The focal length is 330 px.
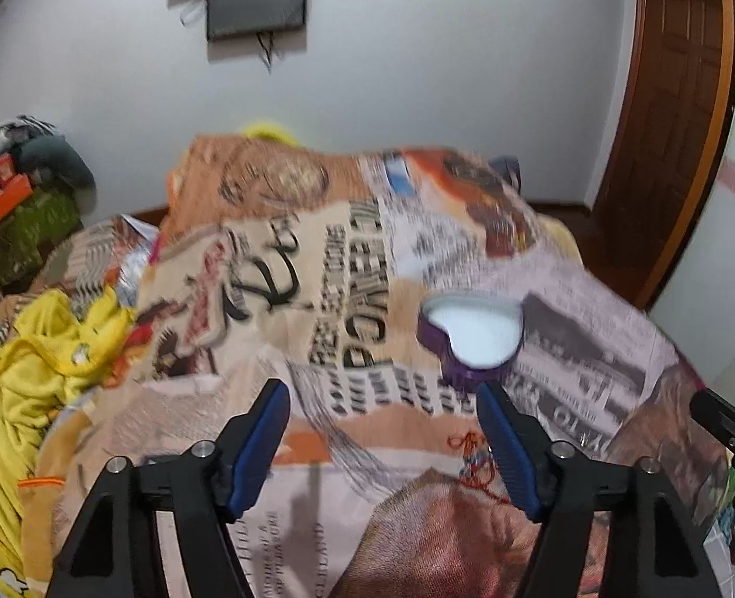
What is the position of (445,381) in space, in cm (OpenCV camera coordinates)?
(6.5, 6.9, 26.1)

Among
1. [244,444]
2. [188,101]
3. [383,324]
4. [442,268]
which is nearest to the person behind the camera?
[244,444]

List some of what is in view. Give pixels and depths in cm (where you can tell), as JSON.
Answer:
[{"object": "red-and-gold string bracelet", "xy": [475, 458]}, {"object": "newspaper-print blanket", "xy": [330, 288], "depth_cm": 34.0}, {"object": "wooden door", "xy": [668, 119]}, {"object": "purple heart-shaped box", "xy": [469, 332], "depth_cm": 27.6}]

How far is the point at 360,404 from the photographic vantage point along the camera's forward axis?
8.74 inches

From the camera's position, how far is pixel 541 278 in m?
0.365

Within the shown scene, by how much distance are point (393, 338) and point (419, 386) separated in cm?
5.8

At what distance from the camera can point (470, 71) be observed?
47.26 inches

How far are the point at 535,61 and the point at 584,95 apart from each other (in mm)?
454

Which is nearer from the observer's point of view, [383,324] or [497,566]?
[497,566]

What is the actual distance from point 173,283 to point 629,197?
226.9cm

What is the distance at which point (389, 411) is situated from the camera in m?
0.215

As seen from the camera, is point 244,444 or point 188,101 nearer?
point 244,444

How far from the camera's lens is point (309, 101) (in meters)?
1.187

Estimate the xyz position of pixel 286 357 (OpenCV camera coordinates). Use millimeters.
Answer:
(-62, 44, 239)

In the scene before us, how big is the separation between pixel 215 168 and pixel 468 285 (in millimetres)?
529

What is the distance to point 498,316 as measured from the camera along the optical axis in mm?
286

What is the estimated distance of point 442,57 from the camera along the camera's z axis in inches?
44.95

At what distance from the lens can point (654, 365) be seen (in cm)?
25.3
